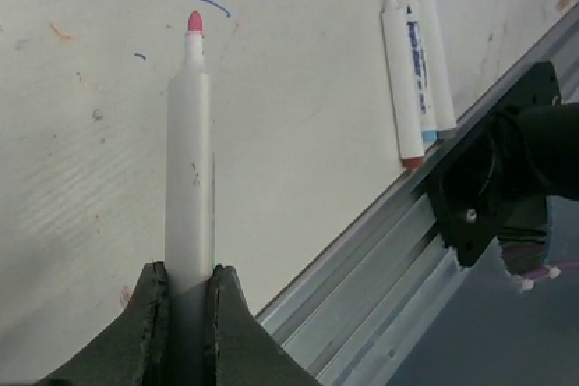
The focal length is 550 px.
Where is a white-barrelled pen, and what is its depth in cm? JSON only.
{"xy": [403, 94], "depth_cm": 31.8}
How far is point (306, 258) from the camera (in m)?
0.276
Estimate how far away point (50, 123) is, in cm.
19.5
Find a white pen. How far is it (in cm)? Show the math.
Pixel: (190, 123)
Endpoints: (165, 229), (212, 229)
Apparent size = 212 - 165 = 47 px
Real size: about 1.1 cm
Distance = focal length * real size / apparent size = 550 * 1.1 / 47 = 12.9 cm
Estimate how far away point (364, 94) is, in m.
0.306
